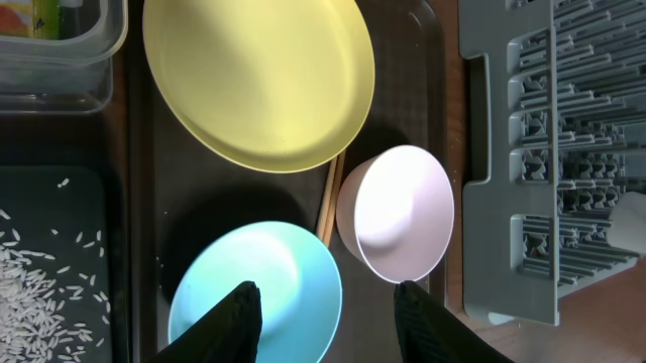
Is point 174,118 more than 400 millimeters from where the picture was taken? Answer yes or no.

No.

the depth at point 573,311 in millimeters?

562

Is the camera closer to the light blue bowl than to point 492,173? Answer yes or no.

Yes.

